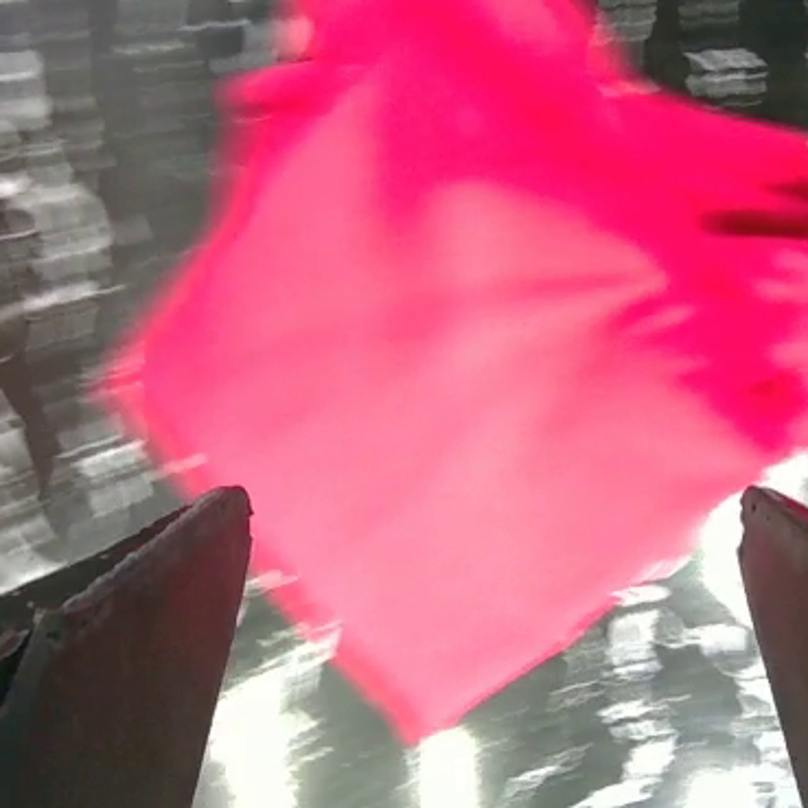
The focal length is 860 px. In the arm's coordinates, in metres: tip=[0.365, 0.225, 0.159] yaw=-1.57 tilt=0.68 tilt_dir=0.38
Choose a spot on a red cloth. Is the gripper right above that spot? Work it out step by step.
Red cloth: pixel (513, 303)
Going straight down, the gripper lands at: (600, 370)
Gap right in the image ≈ -0.027 m
Gap up in the image ≈ 0.019 m
Image right, in the arm's axes = (cos(yaw), sin(yaw)) = (cos(-1.57), sin(-1.57)) = (0.001, -1.000)
Image up, in the arm's axes = (-sin(yaw), cos(yaw)) = (1.000, 0.001)
Move = gap right × image right + gap up × image up = -0.027 × (0.001, -1.000) + 0.019 × (1.000, 0.001) = (0.019, 0.027) m
Target = tip + move = (0.365, 0.225) + (0.019, 0.027) = (0.384, 0.252) m
Distance to move = √(0.019² + 0.027²) = 0.033 m
Lined up (within 0.02 m)? 0.033 ≥ 0.02, so no
